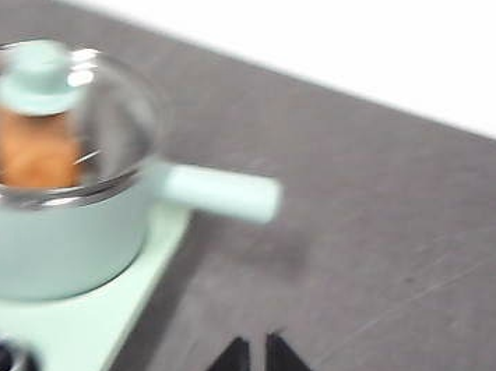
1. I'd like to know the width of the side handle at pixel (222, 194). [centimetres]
Around 2.9 centimetres.
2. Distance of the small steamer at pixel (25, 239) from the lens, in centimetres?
Around 35.8 centimetres.
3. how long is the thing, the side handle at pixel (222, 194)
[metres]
Around 0.084 metres.
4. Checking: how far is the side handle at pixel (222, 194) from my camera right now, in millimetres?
Around 420 millimetres.
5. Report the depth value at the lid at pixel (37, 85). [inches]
Around 14.4 inches.
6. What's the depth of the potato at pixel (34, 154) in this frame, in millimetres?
Around 386 millimetres.
